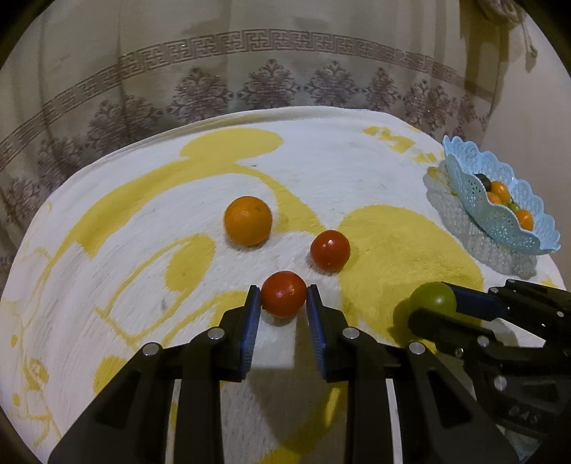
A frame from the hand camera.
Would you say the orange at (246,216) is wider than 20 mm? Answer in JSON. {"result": true}
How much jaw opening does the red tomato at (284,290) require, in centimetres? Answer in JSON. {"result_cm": 2.5}
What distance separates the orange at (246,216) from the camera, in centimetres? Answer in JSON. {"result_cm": 16.0}
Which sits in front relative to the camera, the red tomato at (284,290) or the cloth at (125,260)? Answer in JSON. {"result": "red tomato"}
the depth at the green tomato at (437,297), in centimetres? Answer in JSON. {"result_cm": 10.4}
